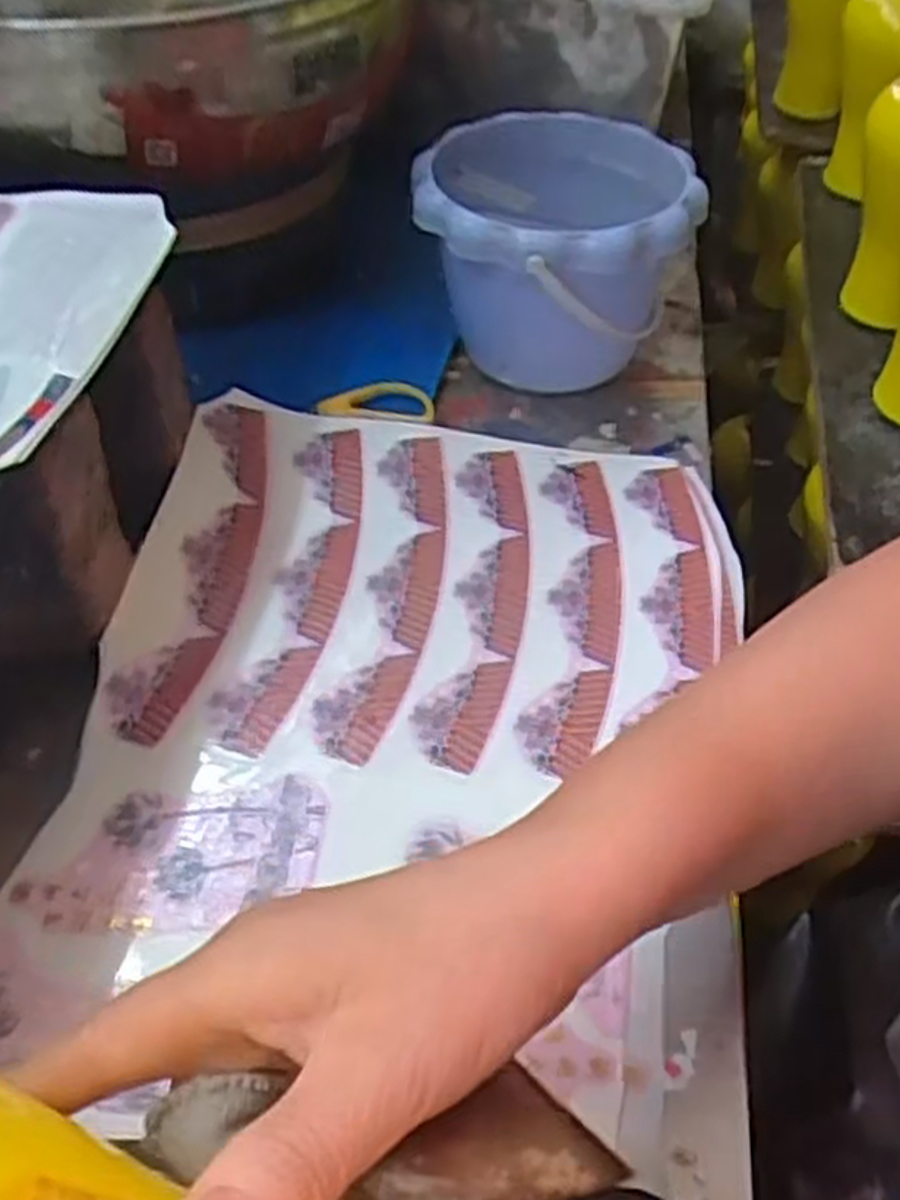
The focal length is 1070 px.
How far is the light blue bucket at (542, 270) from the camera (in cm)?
62.6
